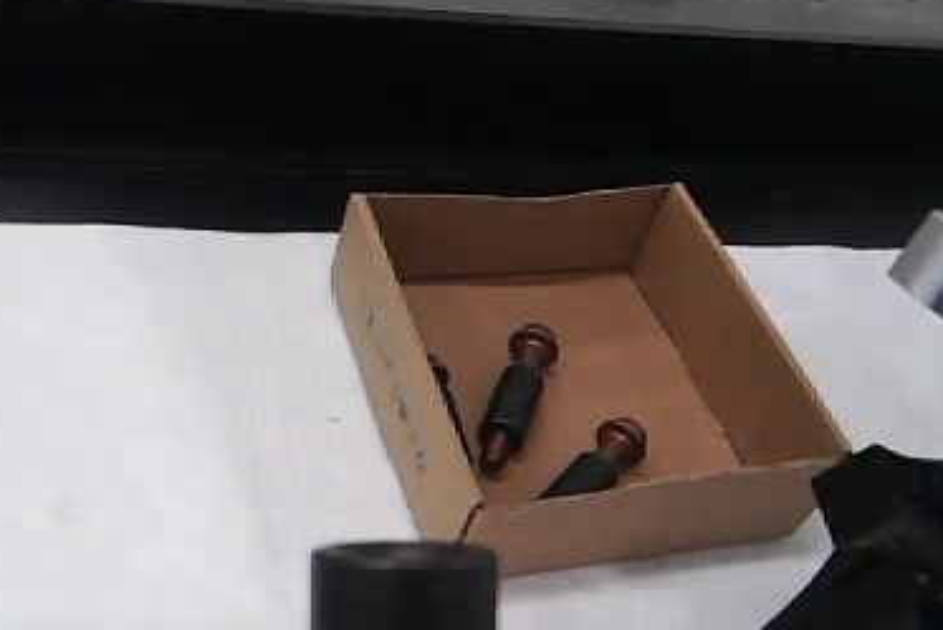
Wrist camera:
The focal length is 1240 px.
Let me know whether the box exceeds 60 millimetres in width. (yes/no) yes
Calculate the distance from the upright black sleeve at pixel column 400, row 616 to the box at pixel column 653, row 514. 333 millimetres
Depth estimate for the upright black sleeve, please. 107 millimetres
